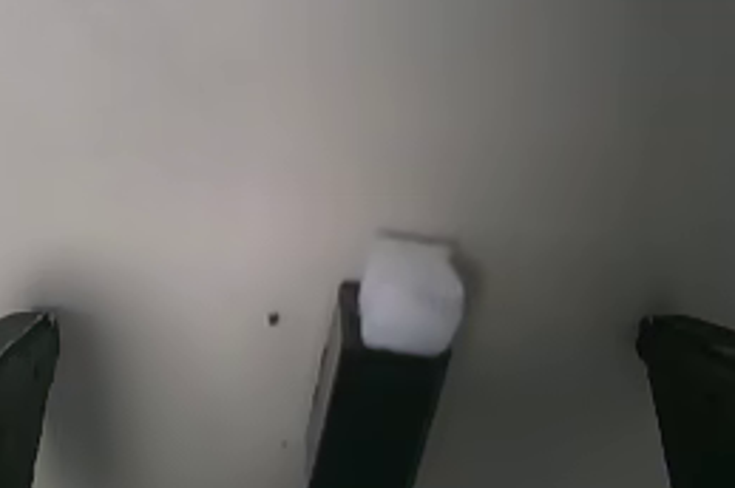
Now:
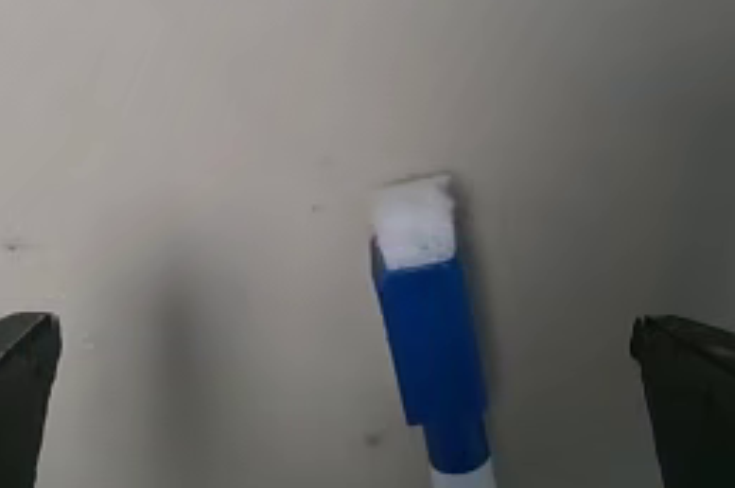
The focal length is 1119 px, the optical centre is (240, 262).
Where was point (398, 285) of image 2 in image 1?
moved
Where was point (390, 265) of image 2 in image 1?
moved
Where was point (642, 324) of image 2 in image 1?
on the gripper
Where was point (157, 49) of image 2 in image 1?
out of view
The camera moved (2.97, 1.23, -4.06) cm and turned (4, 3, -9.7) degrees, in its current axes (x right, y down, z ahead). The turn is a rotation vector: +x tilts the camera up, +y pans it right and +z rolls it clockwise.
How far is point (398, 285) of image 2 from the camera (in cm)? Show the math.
Match in image 1: it moved, so can't triangulate
Estimated depth ≈ 14.9 cm
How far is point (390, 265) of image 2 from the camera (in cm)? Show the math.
Match in image 1: it moved, so can't triangulate
Estimated depth ≈ 15.0 cm
